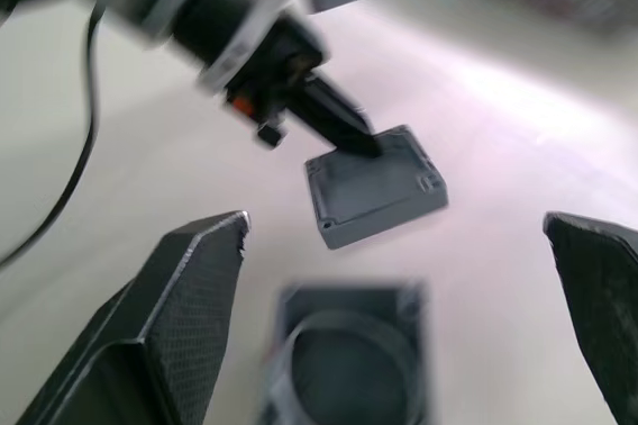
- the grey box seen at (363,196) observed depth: 0.244 m.
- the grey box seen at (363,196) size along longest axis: 0.071 m.
